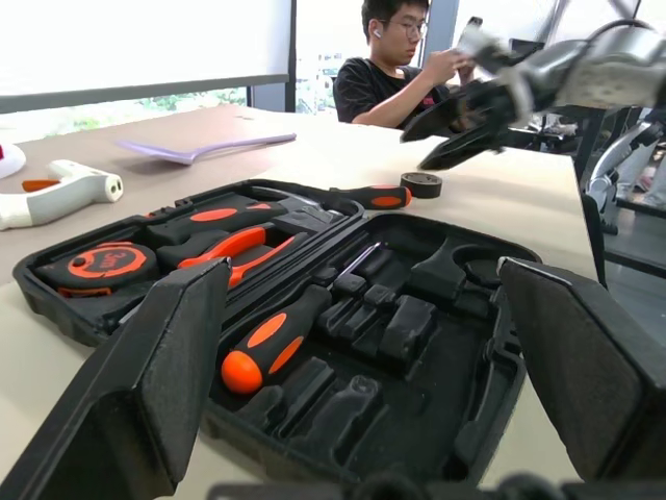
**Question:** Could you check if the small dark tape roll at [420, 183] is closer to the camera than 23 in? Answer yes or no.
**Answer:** yes

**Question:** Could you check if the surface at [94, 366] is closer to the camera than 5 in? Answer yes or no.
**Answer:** yes

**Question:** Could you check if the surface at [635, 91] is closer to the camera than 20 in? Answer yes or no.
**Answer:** yes

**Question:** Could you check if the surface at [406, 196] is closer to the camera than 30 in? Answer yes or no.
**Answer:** yes

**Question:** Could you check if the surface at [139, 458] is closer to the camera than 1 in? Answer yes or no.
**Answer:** no

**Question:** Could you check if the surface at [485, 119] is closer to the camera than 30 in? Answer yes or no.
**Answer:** yes

